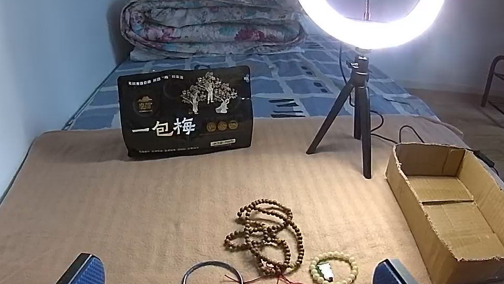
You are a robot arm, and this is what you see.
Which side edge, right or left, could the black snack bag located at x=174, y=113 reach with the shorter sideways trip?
Left.
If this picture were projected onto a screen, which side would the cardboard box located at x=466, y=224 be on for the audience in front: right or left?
Right.
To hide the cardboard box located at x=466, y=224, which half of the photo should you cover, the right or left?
Right.
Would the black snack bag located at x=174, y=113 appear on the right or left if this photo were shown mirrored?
Right.
